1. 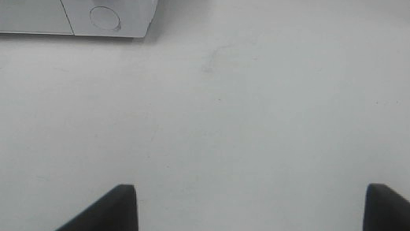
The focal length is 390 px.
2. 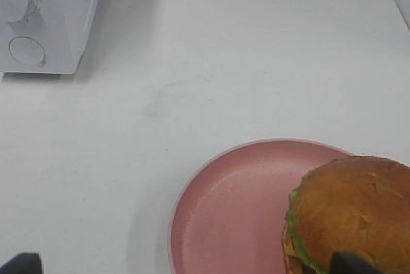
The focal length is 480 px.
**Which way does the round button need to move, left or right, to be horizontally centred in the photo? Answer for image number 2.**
right

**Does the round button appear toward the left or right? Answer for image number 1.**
left

